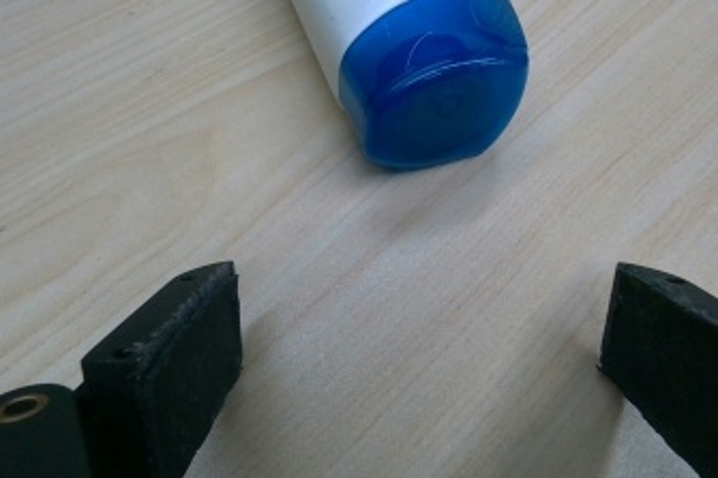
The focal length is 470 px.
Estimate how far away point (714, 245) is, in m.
0.119
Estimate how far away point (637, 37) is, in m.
0.156
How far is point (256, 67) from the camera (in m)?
0.149
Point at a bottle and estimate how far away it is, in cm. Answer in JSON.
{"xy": [423, 61], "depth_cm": 10.2}
